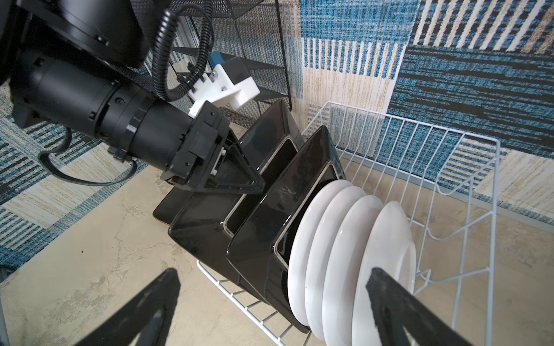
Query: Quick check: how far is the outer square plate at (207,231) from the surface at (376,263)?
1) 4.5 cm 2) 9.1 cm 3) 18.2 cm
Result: 3
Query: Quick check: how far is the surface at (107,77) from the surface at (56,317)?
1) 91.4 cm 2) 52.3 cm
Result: 2
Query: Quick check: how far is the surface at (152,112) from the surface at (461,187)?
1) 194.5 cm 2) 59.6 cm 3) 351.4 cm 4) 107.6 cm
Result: 2
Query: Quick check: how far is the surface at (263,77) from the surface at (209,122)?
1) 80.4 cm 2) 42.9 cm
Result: 2
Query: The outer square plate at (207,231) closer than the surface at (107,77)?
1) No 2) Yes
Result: 1
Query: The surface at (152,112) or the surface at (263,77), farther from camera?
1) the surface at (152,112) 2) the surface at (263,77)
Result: 2
